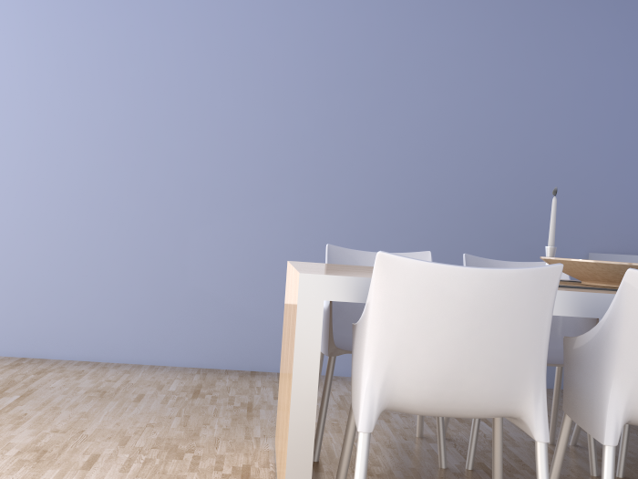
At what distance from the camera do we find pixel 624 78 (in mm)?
4934

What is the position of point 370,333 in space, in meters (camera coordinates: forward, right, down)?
(1.91, 0.12, 0.22)

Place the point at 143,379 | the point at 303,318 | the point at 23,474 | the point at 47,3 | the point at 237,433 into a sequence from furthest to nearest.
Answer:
the point at 47,3 → the point at 143,379 → the point at 237,433 → the point at 23,474 → the point at 303,318

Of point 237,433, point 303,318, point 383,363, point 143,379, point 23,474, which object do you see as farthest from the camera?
point 143,379

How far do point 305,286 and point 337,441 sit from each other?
1359 mm

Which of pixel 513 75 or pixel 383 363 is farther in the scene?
pixel 513 75

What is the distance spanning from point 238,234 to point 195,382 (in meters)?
0.94

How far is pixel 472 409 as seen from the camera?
6.27ft

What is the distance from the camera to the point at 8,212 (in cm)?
468

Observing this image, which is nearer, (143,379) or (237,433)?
(237,433)

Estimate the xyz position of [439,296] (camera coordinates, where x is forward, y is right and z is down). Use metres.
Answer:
(1.83, 0.27, 0.13)

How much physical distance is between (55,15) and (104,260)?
145 cm

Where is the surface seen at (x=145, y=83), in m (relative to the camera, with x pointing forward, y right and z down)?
(4.73, -1.02, -0.91)

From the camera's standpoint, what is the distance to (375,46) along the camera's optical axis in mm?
4828

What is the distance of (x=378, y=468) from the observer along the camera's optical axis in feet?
9.52

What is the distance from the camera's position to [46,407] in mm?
3481

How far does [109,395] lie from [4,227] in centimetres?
145

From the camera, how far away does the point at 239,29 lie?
15.7 feet

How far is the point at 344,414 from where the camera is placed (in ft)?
12.3

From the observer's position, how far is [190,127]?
475cm

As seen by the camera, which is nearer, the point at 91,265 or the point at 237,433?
the point at 237,433

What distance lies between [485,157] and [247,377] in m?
1.92

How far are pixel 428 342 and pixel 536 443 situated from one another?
1.22 feet
